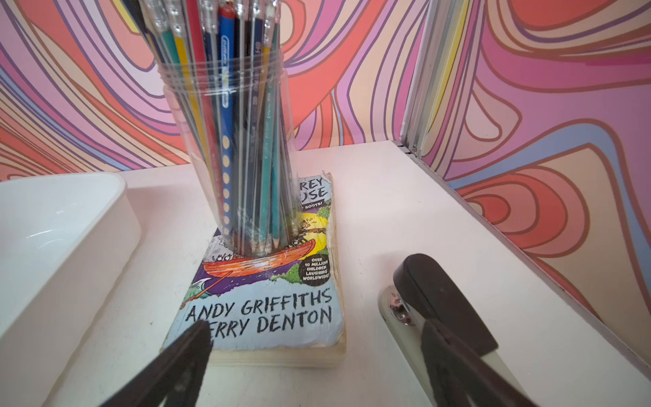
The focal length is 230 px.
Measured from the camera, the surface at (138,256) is 24 cm away.
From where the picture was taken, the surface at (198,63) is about 12 cm away.
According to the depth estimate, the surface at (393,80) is 42 cm from the camera.
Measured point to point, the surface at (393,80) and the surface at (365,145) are 12 cm apart.
